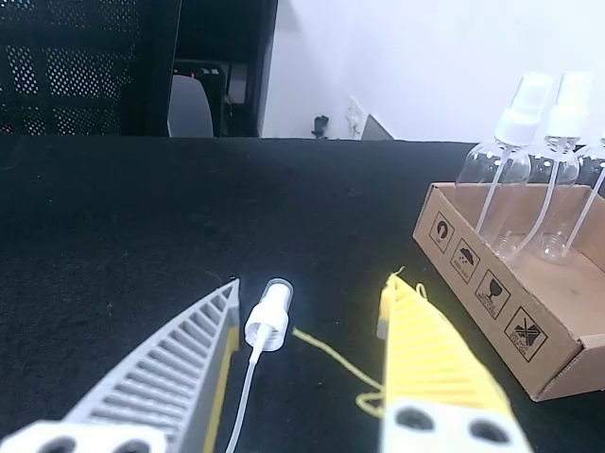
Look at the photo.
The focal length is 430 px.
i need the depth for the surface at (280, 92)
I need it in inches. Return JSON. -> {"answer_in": 77.9}
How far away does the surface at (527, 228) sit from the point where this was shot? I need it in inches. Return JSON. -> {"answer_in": 14.7}
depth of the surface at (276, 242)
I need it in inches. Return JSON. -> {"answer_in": 13.2}
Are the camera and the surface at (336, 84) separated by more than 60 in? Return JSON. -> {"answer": true}
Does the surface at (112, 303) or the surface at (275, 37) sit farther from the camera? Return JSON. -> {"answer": "surface at (275, 37)"}
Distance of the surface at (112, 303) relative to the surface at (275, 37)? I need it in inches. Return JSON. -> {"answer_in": 70.3}
